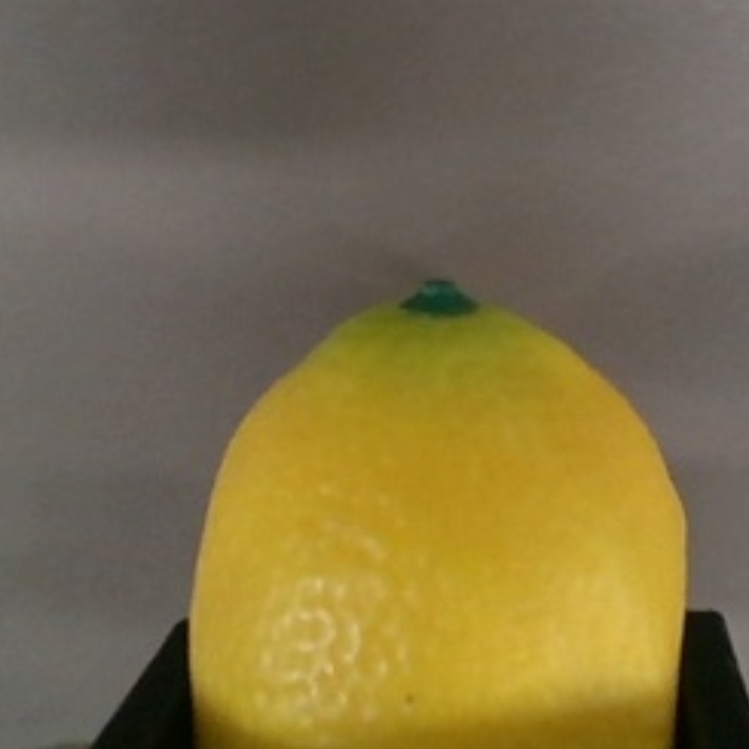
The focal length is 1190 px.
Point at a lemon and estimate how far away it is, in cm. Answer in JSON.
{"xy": [438, 597], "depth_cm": 11.8}
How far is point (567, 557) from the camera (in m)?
0.123
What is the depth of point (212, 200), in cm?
17.6
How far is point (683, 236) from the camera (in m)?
0.176
